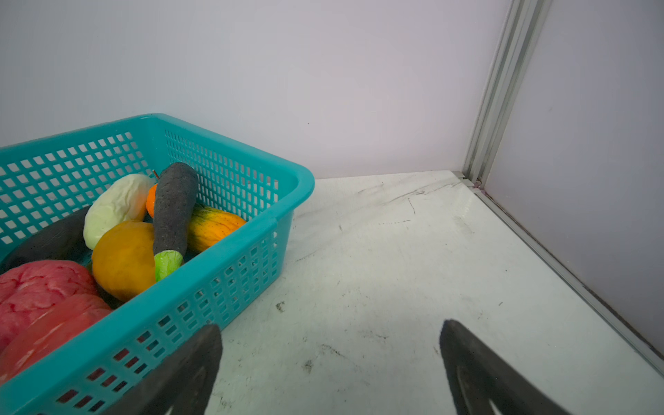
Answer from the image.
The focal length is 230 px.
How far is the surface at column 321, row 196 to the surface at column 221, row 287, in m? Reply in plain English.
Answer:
The 3D distance between the surface at column 321, row 196 and the surface at column 221, row 287 comes to 0.215 m.
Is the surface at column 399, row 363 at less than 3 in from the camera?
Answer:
no
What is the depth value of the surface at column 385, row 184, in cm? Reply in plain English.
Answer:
The surface at column 385, row 184 lies at roughly 38.1 cm from the camera.
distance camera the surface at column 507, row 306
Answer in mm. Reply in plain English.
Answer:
The z-distance from the camera to the surface at column 507, row 306 is 211 mm.
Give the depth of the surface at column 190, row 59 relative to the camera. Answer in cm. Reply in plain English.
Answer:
Along the camera's viewing axis, the surface at column 190, row 59 is 32.4 cm out.
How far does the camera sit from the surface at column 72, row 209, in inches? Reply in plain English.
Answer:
In this image, the depth of the surface at column 72, row 209 is roughly 12.3 in.
